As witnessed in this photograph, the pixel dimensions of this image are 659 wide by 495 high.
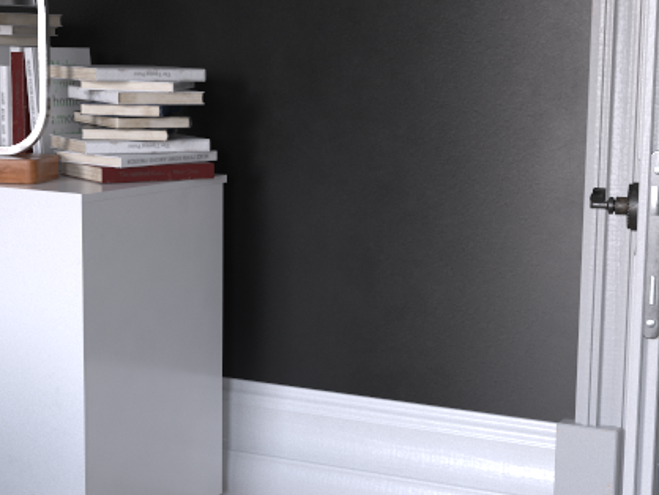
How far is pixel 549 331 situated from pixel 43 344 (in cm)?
117

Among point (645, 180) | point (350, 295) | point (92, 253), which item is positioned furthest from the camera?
point (350, 295)

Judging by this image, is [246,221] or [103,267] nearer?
[103,267]

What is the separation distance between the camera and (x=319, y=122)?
11.8 feet

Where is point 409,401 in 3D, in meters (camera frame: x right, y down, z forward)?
(0.20, 0.39, 3.57)

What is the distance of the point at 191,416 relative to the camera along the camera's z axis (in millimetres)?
3598

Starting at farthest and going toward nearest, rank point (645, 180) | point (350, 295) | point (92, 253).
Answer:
1. point (350, 295)
2. point (92, 253)
3. point (645, 180)

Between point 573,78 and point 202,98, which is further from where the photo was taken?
point 202,98

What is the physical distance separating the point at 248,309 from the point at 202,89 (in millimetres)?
593

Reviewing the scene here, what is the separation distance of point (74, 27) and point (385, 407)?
4.41 feet

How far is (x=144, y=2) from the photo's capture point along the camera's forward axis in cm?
381

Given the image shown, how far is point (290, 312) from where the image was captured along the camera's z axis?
371 centimetres

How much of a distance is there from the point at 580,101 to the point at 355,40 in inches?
24.1

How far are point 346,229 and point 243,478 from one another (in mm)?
741

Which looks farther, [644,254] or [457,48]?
[457,48]

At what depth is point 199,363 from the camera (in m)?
3.61

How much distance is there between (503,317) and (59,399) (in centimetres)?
105

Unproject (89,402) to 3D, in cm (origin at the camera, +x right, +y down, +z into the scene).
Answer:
(-53, 35, 324)

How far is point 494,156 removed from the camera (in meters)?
3.37

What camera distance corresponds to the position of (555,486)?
3.35m

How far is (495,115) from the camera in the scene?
3356 millimetres

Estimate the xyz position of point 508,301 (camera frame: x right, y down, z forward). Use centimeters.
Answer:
(44, 13, 340)

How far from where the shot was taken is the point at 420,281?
11.5ft
